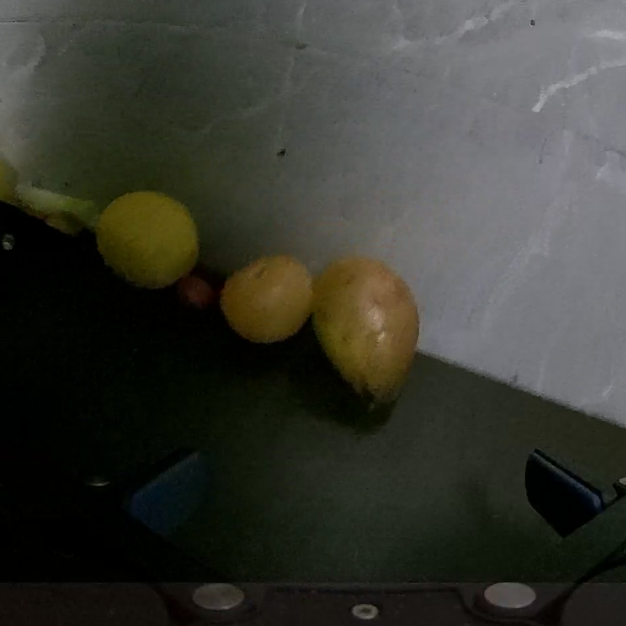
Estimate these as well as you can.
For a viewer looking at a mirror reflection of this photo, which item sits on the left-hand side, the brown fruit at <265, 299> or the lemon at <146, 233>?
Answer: The brown fruit
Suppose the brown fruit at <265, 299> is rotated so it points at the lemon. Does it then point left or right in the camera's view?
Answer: Left
